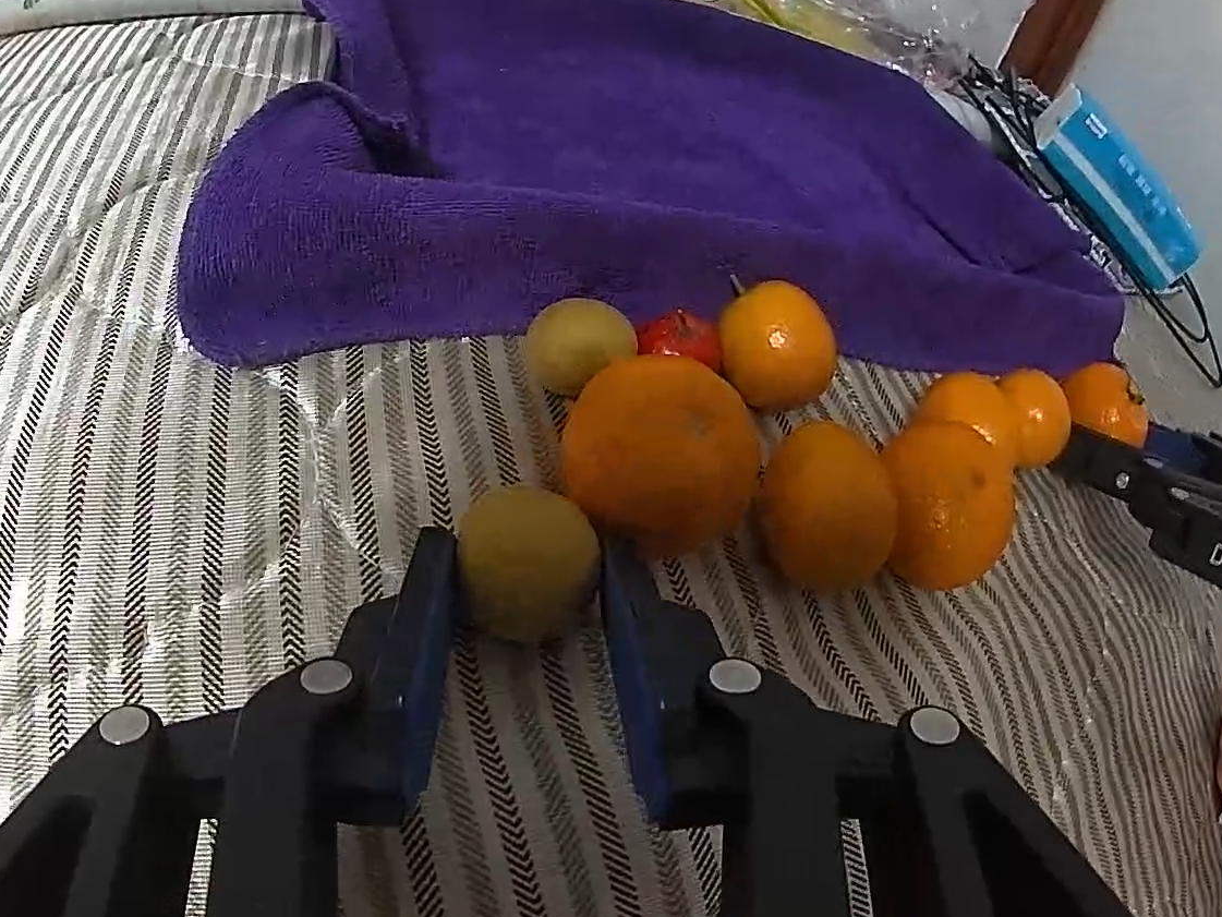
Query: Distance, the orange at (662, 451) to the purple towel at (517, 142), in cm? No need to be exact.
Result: ~15 centimetres
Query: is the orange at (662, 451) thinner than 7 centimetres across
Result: yes
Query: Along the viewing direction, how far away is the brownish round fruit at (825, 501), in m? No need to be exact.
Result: ~0.12 metres
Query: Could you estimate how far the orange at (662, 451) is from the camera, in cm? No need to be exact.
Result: ~12 centimetres
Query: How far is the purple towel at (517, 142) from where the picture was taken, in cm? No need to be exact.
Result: ~23 centimetres
